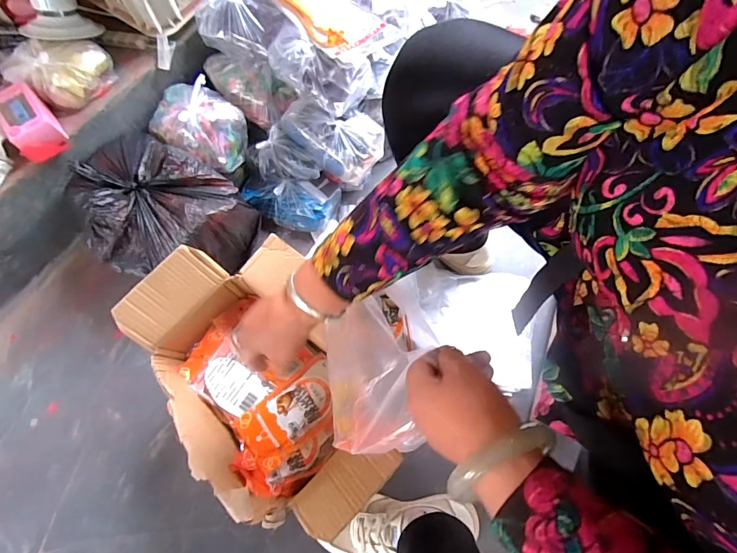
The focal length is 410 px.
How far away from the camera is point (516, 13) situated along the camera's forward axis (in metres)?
1.019

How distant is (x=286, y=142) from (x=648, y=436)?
2.342 feet

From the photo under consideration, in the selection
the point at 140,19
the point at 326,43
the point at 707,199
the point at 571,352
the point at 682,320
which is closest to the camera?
the point at 707,199

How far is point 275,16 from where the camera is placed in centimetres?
69.7

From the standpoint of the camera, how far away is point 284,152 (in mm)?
763

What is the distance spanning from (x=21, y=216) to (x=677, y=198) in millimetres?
920

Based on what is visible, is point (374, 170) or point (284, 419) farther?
point (374, 170)

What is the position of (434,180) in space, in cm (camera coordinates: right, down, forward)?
(5.0, -7.3, 31.2)

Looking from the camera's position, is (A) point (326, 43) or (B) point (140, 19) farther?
(B) point (140, 19)

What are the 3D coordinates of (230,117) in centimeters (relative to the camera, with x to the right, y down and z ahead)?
(-25.3, -29.2, 75.3)

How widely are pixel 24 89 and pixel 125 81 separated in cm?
15.1

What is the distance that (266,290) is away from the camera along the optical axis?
57.5 cm

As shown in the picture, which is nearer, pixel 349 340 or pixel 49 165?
pixel 349 340

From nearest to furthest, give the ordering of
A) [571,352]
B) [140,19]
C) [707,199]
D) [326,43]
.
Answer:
[707,199], [571,352], [326,43], [140,19]

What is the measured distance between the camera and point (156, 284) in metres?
0.533

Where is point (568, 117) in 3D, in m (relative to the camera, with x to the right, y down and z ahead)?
(0.110, -0.088, 0.226)

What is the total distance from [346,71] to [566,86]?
21.03 inches

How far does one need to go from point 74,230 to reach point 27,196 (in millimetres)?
110

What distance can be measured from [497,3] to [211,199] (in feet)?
2.874

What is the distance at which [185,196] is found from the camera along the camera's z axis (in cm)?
69.1

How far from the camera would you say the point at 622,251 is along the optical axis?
0.708 feet

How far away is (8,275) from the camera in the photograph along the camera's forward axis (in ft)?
2.433

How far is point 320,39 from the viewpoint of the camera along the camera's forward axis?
0.653 m
